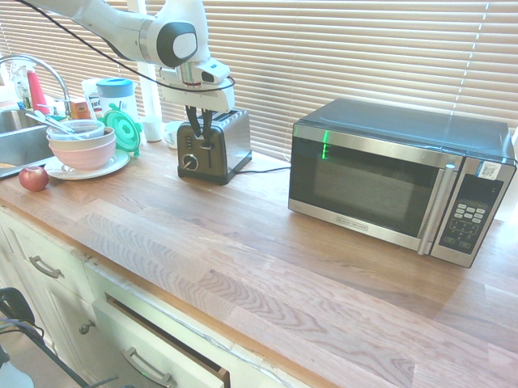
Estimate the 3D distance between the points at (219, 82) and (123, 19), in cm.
22.4
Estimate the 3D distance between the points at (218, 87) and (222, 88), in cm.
1.0
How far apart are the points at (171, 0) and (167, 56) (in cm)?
11.6
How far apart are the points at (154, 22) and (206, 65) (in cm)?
15.1
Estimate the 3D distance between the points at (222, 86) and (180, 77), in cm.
10.7
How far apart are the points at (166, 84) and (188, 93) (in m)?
0.07
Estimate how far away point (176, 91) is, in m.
0.82
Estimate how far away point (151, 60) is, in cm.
65.0
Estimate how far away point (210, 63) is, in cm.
74.6
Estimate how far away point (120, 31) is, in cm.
64.5
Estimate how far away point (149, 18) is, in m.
0.62
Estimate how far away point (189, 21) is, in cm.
65.4
